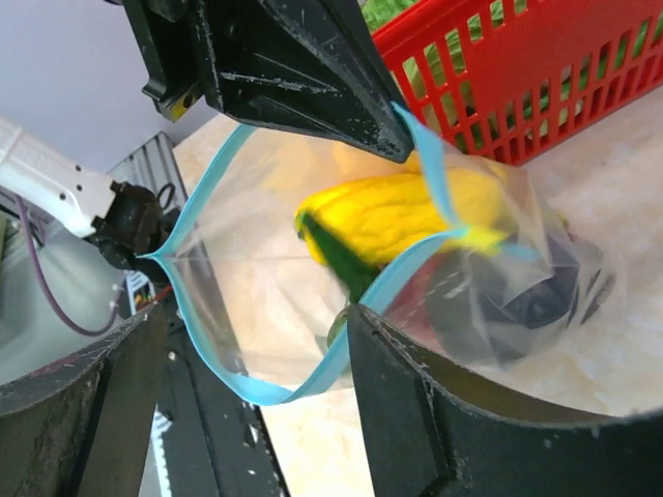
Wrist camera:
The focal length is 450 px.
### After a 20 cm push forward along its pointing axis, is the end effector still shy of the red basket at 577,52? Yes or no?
Yes

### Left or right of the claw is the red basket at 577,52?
right

